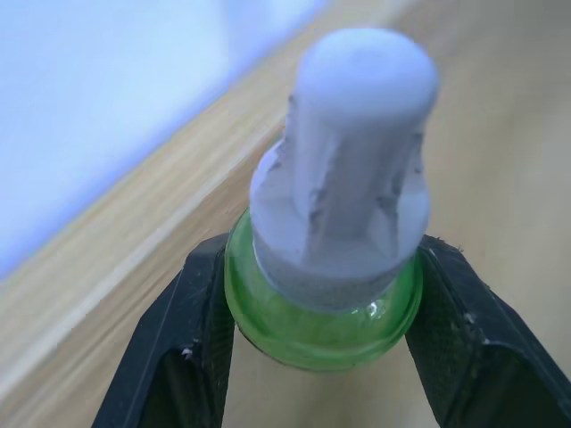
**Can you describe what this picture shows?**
Two dark gripper fingers hold a green container with a white top above a blurry, light brown surface.

**Find the distance between the green liquid bottle seen at column 326, row 312 and the spot at column 207, row 37.**
Approximately 8.3 in.

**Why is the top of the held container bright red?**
It isn't red; the top of the container is white.

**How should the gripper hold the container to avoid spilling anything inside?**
Firmly but gently, kept upright

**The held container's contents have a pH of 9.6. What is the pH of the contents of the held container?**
9.6

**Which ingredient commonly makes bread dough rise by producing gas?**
Yeast

